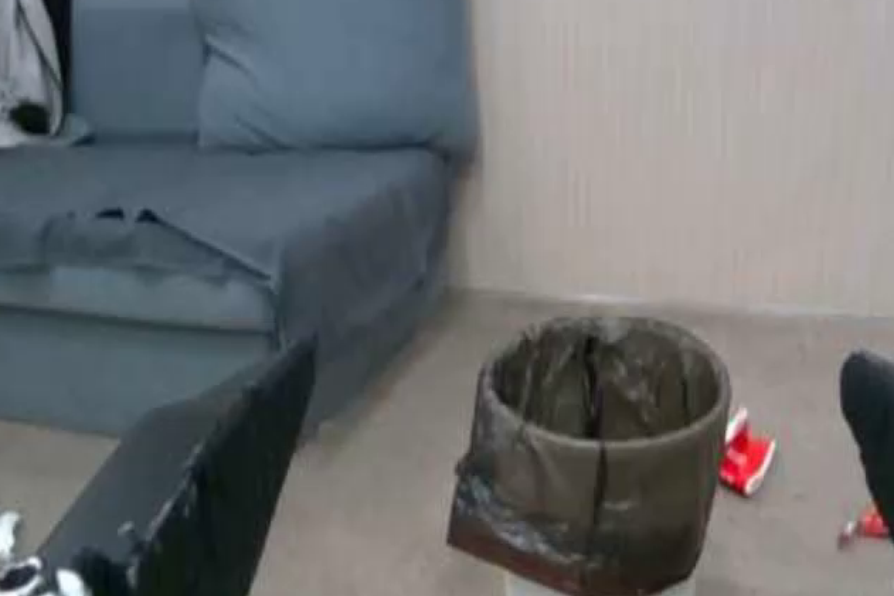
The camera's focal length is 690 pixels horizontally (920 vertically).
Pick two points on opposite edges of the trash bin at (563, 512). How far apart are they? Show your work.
Actual span: about 23.6 cm
Edge pixels: (454, 493), (703, 537)
Span in pixels = sqrt((703 - 454)^2 + (537 - 493)^2) = 253 px
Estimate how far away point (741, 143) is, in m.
1.55
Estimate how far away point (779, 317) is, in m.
1.63
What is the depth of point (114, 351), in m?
1.14
